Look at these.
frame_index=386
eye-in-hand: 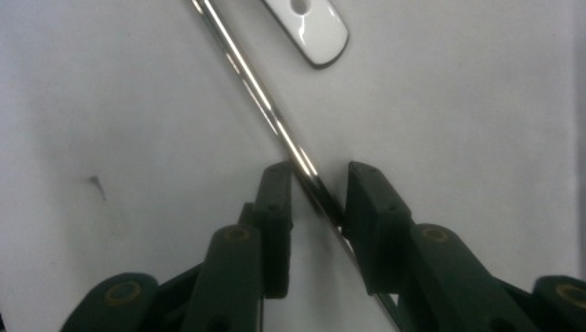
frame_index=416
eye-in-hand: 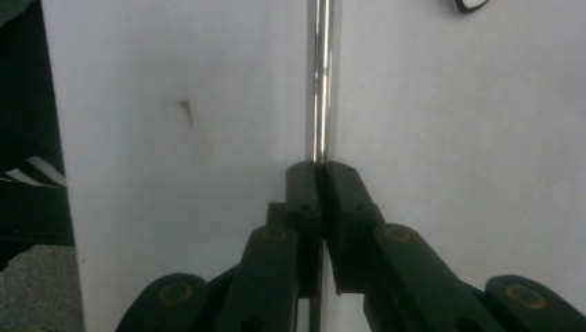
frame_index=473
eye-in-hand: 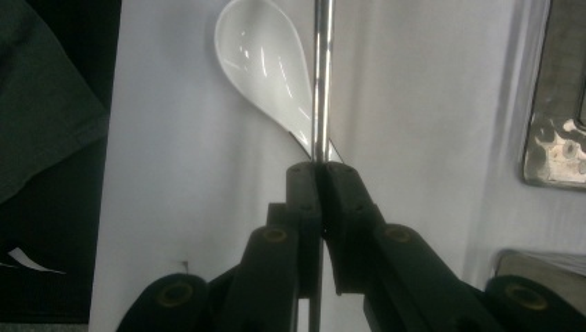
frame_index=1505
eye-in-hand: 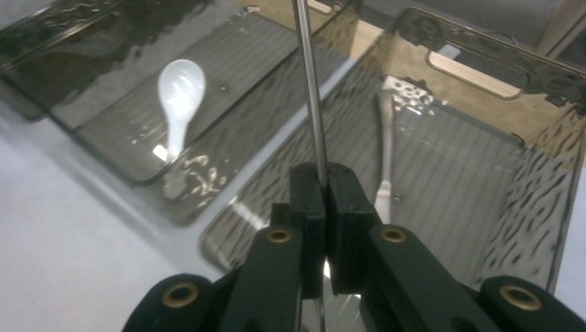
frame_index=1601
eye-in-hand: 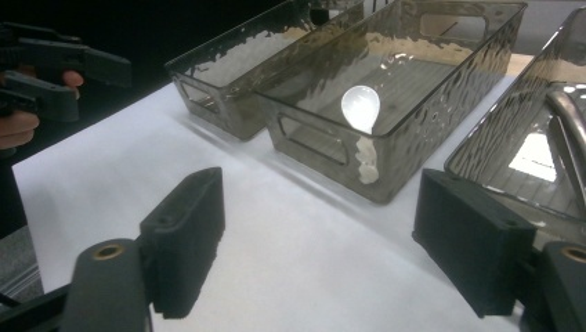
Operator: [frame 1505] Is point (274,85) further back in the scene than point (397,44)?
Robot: no
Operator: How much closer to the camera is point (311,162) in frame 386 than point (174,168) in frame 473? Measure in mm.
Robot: 52
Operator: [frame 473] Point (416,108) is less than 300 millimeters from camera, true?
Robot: yes
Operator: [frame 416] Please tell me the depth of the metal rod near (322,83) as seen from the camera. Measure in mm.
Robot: 103
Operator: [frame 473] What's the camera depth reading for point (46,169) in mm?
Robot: 192
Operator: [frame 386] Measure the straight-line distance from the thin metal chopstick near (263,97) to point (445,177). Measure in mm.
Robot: 74
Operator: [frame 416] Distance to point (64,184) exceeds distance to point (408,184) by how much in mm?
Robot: 137
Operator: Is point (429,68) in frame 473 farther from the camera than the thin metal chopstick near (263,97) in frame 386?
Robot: yes
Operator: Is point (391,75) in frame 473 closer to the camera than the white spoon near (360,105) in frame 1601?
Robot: yes
